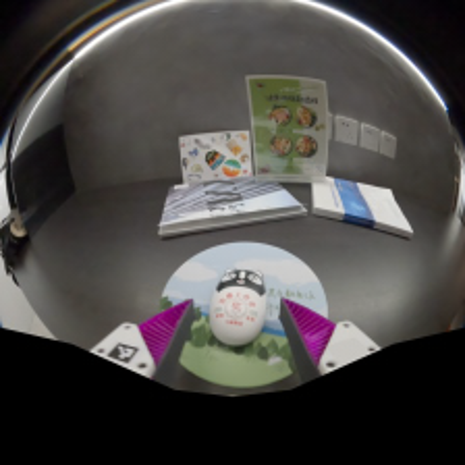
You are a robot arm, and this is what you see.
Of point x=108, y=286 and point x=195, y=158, point x=108, y=286 is lower.
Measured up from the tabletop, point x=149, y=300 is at 0.0 inches.
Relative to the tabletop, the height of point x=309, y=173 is 1.8 inches.
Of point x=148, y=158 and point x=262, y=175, point x=262, y=175 is lower.
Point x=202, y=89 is 11.8 inches above the tabletop.
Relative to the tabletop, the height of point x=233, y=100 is 9.9 inches.
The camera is 8.1 inches above the tabletop.
